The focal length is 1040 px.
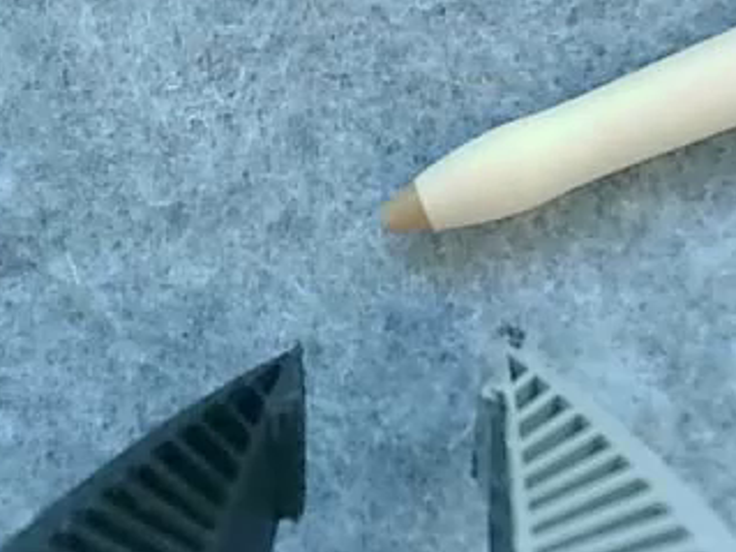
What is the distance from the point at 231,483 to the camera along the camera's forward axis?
111 millimetres

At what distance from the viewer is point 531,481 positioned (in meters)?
0.11

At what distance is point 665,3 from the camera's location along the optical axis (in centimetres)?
16.2

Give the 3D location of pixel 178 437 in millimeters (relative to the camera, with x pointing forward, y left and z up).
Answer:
(115, 21, -17)

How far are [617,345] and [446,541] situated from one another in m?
0.04

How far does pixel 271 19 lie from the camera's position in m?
0.17

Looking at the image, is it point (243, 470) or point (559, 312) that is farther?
point (559, 312)

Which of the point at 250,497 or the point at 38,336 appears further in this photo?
the point at 38,336

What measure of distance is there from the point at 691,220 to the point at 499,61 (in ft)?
0.12

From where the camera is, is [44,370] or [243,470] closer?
[243,470]

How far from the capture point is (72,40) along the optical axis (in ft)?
0.57

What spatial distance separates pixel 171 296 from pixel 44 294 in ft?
0.07

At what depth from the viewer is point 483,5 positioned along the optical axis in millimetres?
165

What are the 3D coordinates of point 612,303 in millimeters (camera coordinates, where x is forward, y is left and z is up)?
(161, -37, -4)

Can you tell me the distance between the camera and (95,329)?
17.0 cm

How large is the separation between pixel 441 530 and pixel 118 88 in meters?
0.09

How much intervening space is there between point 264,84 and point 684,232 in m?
0.07

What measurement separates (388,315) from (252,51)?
48mm

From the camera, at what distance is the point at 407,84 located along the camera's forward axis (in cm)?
16.6

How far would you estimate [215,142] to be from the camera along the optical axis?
169 millimetres

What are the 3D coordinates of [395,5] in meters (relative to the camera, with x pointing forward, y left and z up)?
(0.167, -0.005, 0.044)
